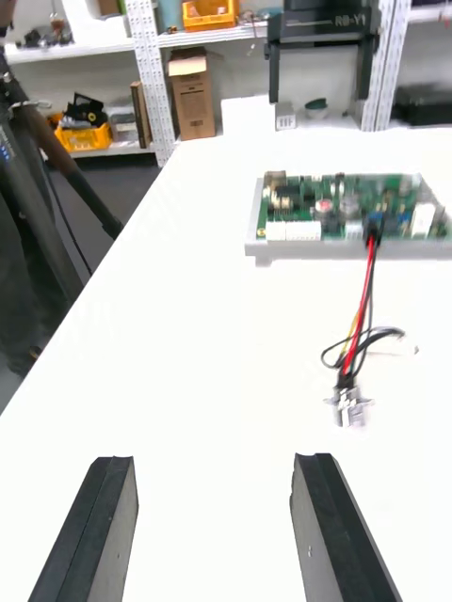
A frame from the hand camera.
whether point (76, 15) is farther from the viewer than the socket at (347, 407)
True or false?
true
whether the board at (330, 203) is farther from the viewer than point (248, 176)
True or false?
false
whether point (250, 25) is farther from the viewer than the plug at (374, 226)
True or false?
true
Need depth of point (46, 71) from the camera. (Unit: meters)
2.497
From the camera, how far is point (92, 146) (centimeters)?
257.1
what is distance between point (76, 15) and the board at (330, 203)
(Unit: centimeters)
253.5
